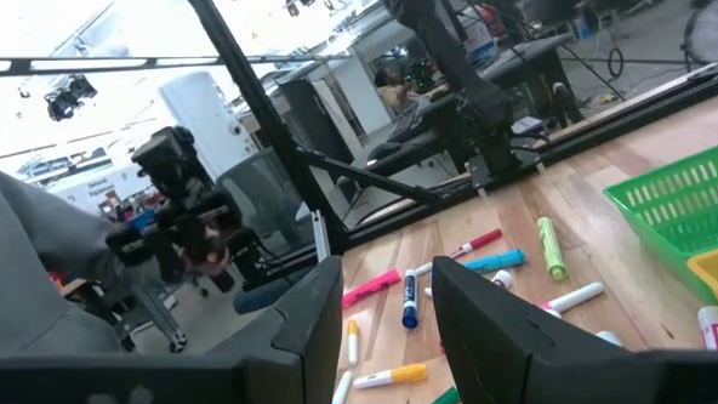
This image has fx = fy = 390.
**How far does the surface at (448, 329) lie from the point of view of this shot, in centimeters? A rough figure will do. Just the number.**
9

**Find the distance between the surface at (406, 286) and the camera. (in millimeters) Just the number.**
522

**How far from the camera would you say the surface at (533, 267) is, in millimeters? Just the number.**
448

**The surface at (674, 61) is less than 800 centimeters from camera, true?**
Yep.

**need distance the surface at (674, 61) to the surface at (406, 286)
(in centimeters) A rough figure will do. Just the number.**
387

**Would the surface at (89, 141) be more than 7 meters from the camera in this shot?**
Nope.

